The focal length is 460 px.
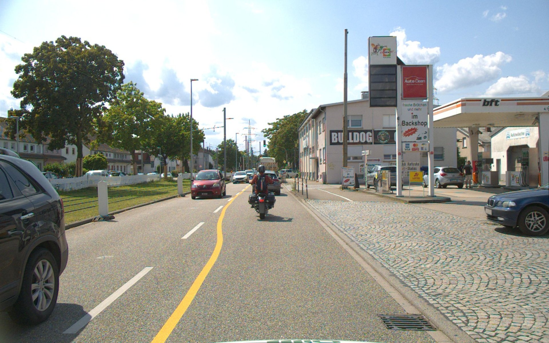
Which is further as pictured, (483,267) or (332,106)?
(332,106)

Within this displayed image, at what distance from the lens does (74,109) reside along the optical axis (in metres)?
35.3

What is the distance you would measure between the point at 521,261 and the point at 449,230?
3.84 meters

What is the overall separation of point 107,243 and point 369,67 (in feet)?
51.6

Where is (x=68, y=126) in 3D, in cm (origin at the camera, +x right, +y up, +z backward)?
(-1568, 303, -3442)

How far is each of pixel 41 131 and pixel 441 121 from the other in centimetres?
2823

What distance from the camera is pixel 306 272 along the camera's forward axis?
23.2 ft

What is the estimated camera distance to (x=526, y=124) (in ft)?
110

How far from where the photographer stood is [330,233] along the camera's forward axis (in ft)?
37.2

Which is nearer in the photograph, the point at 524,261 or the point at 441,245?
the point at 524,261

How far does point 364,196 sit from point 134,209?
448 inches

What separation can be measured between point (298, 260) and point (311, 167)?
52.5 metres

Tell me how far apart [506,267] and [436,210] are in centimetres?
903

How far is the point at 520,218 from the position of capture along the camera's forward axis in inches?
390

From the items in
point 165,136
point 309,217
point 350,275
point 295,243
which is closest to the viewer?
point 350,275

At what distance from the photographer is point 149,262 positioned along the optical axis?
7620 millimetres

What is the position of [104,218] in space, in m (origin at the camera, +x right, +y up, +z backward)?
(-5.54, -1.50, -14.69)

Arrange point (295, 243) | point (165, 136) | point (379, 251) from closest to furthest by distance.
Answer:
point (379, 251) < point (295, 243) < point (165, 136)

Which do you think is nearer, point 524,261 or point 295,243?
point 524,261

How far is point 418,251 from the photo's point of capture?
8395 mm

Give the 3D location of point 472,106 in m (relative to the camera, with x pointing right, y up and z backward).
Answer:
(10.49, 3.21, -25.01)

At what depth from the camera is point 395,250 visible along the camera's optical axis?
8.70 metres

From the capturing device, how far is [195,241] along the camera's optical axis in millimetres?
9864
